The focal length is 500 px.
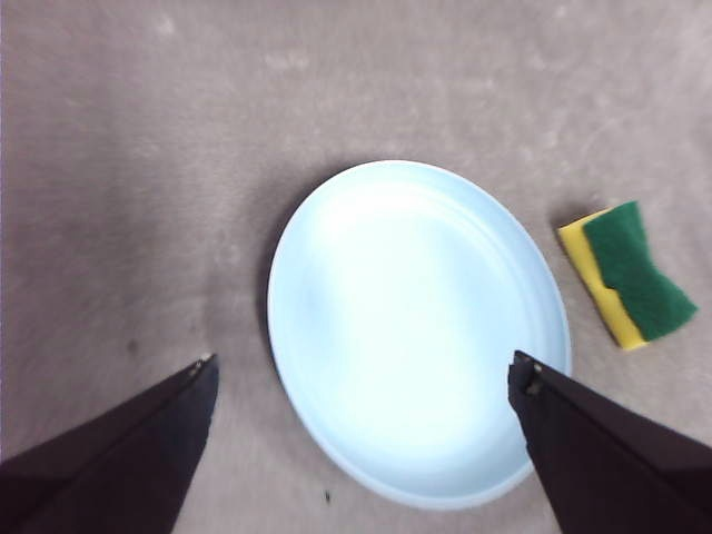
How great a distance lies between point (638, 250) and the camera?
386mm

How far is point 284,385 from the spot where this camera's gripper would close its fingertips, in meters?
0.140

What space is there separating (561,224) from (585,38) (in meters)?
0.225

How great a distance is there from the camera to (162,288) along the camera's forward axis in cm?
26.2

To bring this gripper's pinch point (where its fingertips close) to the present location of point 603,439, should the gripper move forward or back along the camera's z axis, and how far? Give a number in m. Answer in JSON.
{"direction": "back", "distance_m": 0.042}

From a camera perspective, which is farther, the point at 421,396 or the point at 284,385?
the point at 421,396

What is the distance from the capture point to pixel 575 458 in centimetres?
10.0

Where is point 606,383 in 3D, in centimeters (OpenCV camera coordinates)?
(17.7, 8.5, 37.1)

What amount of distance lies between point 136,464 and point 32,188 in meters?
0.216

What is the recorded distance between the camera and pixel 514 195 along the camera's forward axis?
0.392 metres

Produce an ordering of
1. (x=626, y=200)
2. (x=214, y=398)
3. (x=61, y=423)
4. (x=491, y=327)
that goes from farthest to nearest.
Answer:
(x=626, y=200)
(x=491, y=327)
(x=61, y=423)
(x=214, y=398)

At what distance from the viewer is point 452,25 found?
42.5cm

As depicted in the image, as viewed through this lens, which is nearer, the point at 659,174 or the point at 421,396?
the point at 421,396

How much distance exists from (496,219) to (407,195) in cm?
6.5

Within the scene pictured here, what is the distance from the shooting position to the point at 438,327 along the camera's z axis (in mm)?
319

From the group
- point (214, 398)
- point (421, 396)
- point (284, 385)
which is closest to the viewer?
point (214, 398)

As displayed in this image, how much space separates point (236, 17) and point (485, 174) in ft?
0.680

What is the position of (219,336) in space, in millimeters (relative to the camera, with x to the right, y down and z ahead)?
(-76, 36, 266)

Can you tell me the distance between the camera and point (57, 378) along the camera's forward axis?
0.231 metres

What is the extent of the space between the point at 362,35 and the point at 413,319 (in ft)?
0.720

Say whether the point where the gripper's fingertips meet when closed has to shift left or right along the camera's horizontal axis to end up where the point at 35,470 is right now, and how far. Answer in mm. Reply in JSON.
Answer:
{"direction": "left", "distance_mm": 49}

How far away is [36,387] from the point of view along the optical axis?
0.226 metres

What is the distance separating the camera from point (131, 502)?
9.1 centimetres

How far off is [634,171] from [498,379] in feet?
0.875

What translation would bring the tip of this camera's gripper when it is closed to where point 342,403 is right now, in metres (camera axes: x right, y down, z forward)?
(-0.012, 0.048, 0.145)

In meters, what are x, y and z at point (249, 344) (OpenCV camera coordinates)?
(-0.061, 0.041, 0.271)

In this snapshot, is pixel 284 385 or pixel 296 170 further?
pixel 296 170
